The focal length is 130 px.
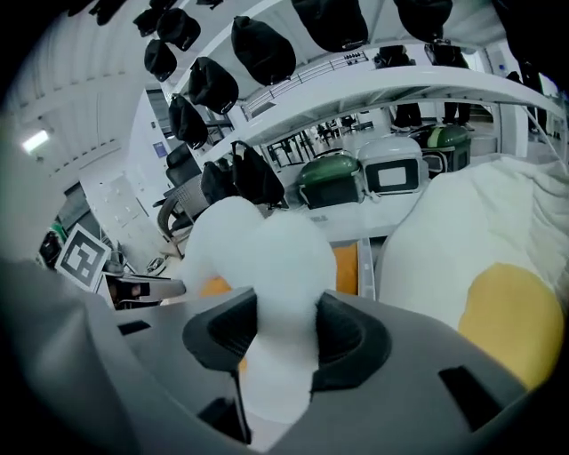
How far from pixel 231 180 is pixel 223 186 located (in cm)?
5.0

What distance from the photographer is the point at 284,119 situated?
34.0 centimetres

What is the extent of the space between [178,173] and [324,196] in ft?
5.434

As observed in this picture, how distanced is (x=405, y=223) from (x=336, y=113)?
0.794 meters

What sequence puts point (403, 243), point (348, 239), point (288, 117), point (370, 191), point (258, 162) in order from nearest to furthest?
point (403, 243) < point (288, 117) < point (258, 162) < point (348, 239) < point (370, 191)

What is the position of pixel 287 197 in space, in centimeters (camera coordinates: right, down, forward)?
(1.2, -14.9, 78.6)

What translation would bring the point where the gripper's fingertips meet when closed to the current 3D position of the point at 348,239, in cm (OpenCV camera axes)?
(25.8, 1.3, 39.6)

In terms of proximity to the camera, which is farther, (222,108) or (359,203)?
(359,203)

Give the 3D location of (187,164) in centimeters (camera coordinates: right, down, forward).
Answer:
(-112.5, -66.5, 127.2)

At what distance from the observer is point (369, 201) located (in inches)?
22.27

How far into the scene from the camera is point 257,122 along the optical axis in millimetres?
365

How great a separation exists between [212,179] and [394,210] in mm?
725

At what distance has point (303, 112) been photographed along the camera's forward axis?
1.036 feet

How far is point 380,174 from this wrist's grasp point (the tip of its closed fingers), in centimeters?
65.4

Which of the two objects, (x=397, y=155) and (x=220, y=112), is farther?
(x=397, y=155)

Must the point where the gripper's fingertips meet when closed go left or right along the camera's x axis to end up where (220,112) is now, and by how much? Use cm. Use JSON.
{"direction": "left", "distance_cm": 21.6}

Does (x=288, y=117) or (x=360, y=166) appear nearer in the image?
(x=288, y=117)

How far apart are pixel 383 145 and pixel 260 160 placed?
528 millimetres

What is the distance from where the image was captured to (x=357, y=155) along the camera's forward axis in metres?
0.540

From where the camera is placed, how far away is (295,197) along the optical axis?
2.556 ft

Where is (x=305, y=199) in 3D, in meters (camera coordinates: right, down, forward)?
(0.104, -0.123, 0.695)

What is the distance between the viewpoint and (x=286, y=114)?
32.7 cm

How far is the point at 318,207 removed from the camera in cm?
68.8

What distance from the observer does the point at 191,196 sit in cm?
91.1

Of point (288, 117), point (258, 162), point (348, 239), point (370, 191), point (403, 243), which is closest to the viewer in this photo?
point (403, 243)

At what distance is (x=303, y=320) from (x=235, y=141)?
1.669ft
